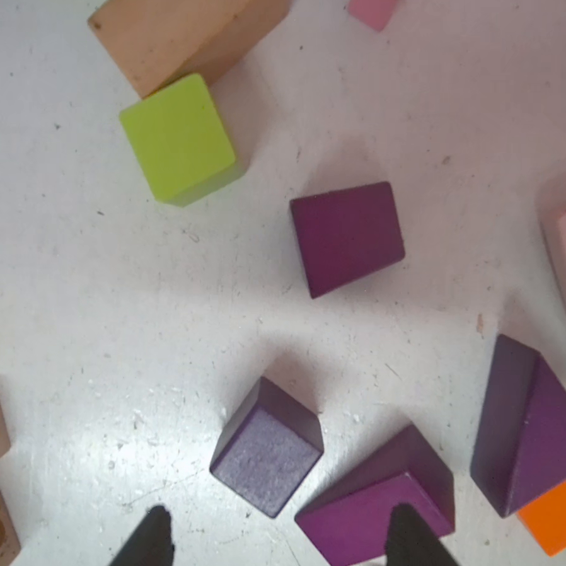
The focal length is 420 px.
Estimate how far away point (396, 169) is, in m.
0.165
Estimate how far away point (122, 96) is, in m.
0.166
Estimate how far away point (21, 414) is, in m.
0.184
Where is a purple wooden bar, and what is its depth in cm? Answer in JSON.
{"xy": [536, 440], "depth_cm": 14.7}
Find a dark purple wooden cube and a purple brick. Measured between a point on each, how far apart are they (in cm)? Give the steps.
Dark purple wooden cube: at (271, 442), depth ≈ 15.0 cm
Purple brick: at (346, 222), depth ≈ 14.2 cm
Offset in the image plane ≈ 7.6 cm
Depth offset = 15.0 - 14.2 = 0.8 cm
Straight-line distance = sqrt(offset in the image plane^2 + depth offset^2) = sqrt(7.6^2 + 0.8^2) = 7.6 cm
